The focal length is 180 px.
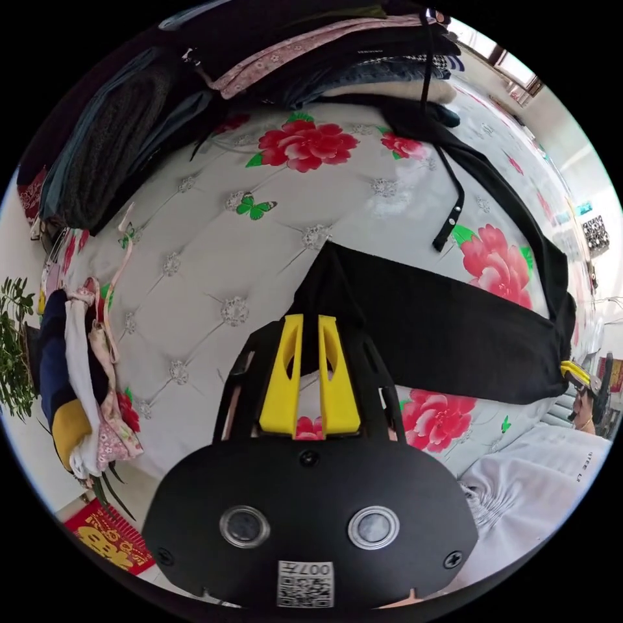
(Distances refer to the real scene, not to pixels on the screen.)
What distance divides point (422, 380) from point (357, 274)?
0.463 ft

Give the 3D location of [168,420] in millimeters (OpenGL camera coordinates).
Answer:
(-206, -149, -185)

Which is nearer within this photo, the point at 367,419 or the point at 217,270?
the point at 367,419

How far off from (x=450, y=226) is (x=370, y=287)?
0.15m

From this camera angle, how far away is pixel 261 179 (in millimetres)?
193

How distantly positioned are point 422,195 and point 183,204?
0.34 m

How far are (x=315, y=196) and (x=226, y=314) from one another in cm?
17.1

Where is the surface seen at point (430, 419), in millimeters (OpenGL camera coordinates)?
(148, -129, -177)

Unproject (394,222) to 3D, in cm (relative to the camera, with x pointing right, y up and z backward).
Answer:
(9.6, 11.0, -18.6)

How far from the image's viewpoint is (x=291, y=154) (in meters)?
0.19

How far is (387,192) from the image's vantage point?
0.19 meters

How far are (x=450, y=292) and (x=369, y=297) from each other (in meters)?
0.11

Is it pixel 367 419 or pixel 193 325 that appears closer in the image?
pixel 367 419

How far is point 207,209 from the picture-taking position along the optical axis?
19.3 centimetres

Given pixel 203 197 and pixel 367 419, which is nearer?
pixel 367 419

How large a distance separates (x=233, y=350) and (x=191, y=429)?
5.49 inches

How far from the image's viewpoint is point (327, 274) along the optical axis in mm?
191

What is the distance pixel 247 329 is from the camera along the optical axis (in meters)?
0.19

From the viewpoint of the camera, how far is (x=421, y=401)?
0.18 m

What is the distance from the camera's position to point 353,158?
0.19 metres

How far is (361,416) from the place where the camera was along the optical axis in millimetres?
63
